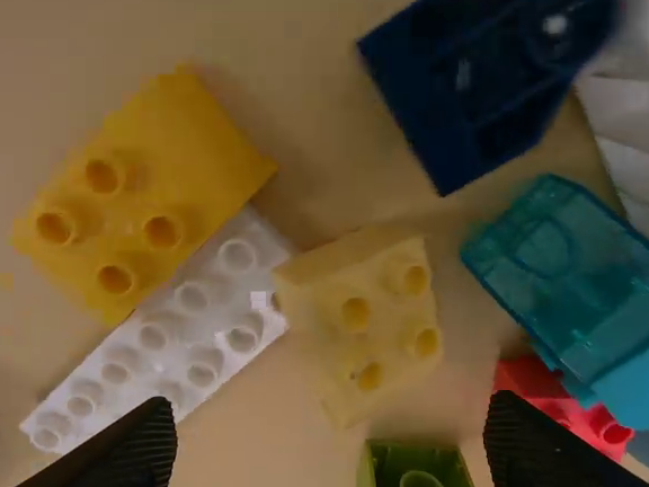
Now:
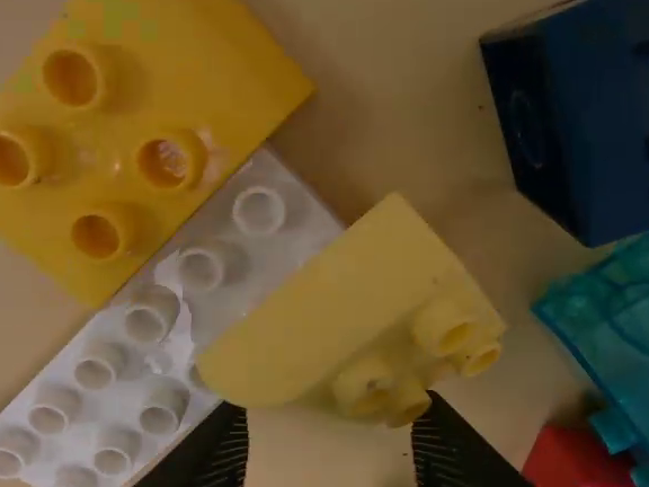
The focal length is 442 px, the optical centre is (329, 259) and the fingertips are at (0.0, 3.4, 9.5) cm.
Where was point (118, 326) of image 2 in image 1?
[134, 338]
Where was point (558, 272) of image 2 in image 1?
[474, 225]
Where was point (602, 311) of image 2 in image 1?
[505, 250]
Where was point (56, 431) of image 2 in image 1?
[86, 414]
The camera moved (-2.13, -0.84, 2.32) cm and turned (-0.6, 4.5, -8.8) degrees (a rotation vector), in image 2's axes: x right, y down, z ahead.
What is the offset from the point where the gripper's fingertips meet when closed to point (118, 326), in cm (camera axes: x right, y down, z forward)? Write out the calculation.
In image 1: (134, 338)
Lens distortion: small
With the camera's turn undone = (134, 338) rotated by (0.6, -4.5, 8.8) degrees = (81, 302)
Parallax in x = 81 − 118 = -37 px
Pixels from centre = 81 − 329 = -248 px
Depth = (focal length × move right − pixels from centre × move ahead) / parallax = (442 × (-2.13) − (-248) × 2.32) / (-37) = (-941.46 − (-575.36)) / (-37) = -366.1 / (-37) = 9.9 cm
Right of the camera = (x − centre x) × depth / focal length = (118 − 329) × 9.9 / 442 = -4.7 cm
Down from the camera = (y − centre y) × depth / focal length = (326 − 259) × 9.9 / 442 = 1.5 cm
Offset = (right, down, depth) − fingertips = (-4.7, 1.5, 9.9) − (0.0, 3.4, 9.5) = (-4.7, -1.9, 0.4) cm
Between the fingers? maybe
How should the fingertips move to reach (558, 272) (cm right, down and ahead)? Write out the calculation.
In image 1: (474, 225)
Lens distortion: small
With the camera's turn undone = (474, 225) rotated by (0.6, -4.5, 8.8) degrees = (440, 241)
Parallax in x = 440 − 558 = -118 px
Pixels from centre = 440 − 329 = 111 px
Depth = (focal length × move right − pixels from centre × move ahead) / parallax = (442 × (-2.13) − 111 × 2.32) / (-118) = (-941.46 − 257.52) / (-118) = -1198.98 / (-118) = 10.2 cm
Right of the camera = (x − centre x) × depth / focal length = (558 − 329) × 10.2 / 442 = 5.3 cm
Down from the camera = (y − centre y) × depth / focal length = (272 − 259) × 10.2 / 442 = 0.3 cm
Offset = (right, down, depth) − fingertips = (5.3, 0.3, 10.2) − (0.0, 3.4, 9.5) = (5.3, -3.1, 0.7) cm
Between the fingers? no
